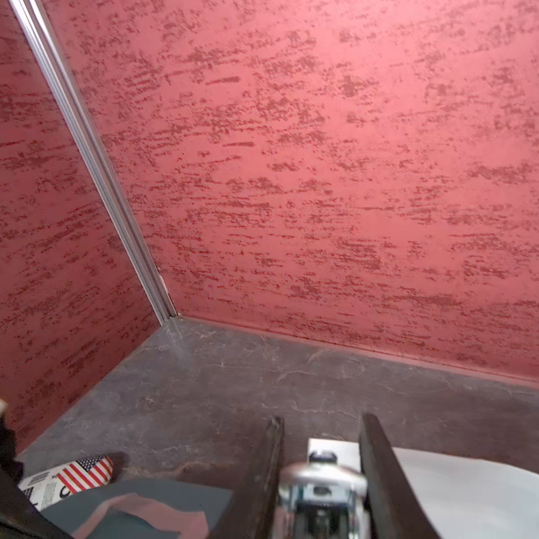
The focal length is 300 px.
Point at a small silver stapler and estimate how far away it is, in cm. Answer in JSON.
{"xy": [321, 486], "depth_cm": 6.9}
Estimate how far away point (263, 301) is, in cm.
67.1
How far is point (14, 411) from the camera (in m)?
0.550
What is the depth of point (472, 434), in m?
0.437
